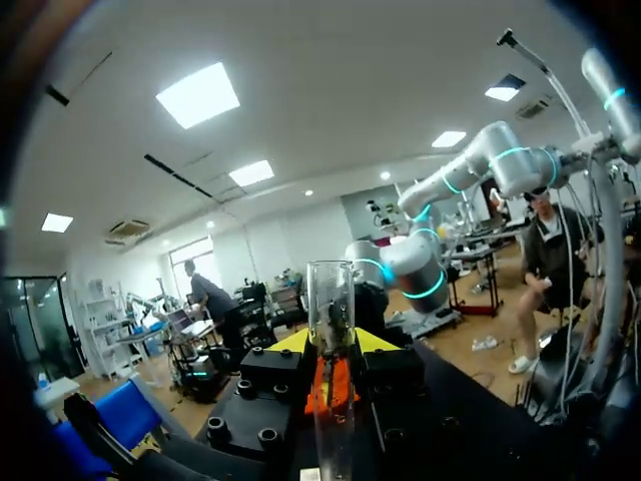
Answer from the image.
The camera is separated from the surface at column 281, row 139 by 7.8 feet.
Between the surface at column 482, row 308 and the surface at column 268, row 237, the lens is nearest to the surface at column 482, row 308.
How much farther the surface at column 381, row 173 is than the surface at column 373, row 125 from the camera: 6.2 feet.
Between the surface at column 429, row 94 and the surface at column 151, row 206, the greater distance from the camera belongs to the surface at column 151, row 206.
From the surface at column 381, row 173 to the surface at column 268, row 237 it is 10.1 feet.
